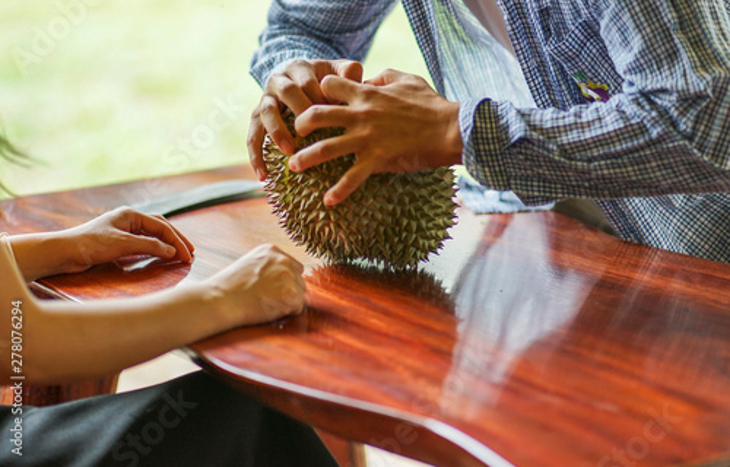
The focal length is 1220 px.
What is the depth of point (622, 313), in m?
1.13
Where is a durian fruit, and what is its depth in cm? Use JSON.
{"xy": [365, 212], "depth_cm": 119.1}
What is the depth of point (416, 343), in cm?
105.0
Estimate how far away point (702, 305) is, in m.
1.16
